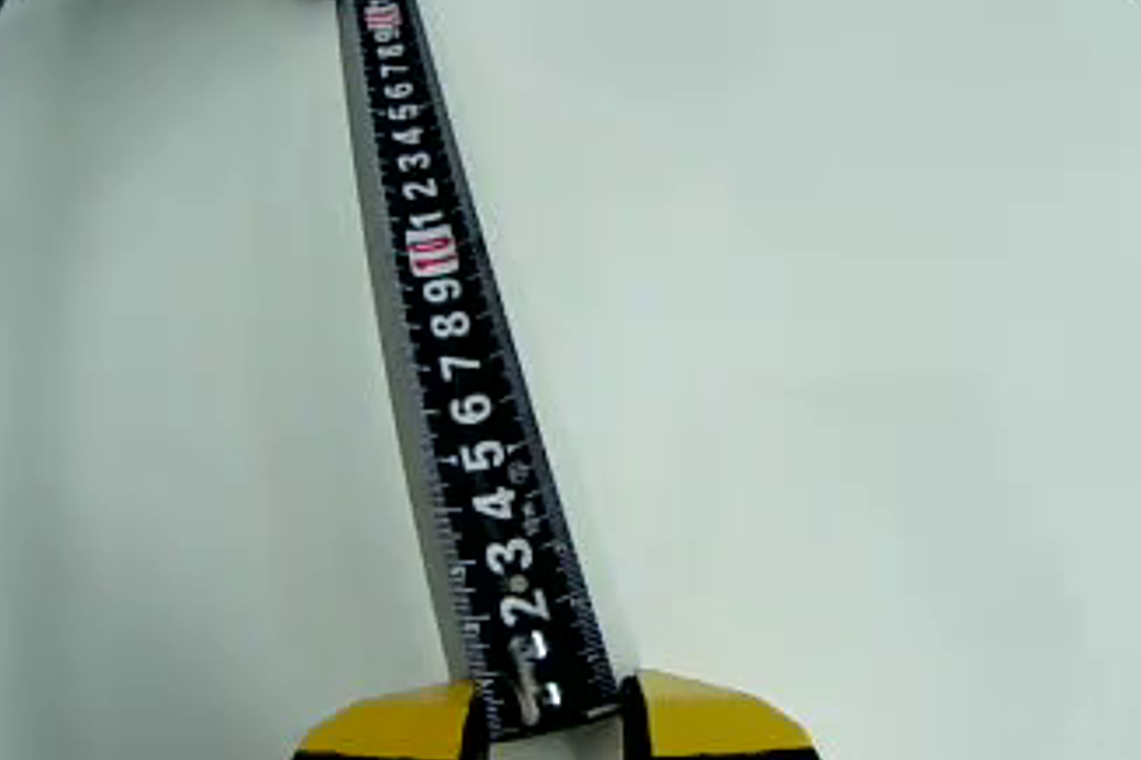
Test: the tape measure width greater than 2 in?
Nope.
